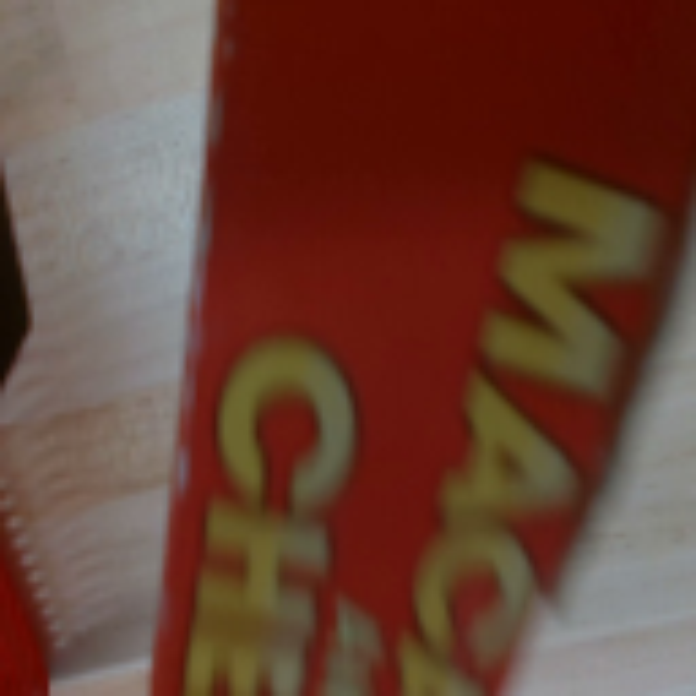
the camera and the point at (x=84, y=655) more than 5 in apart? yes
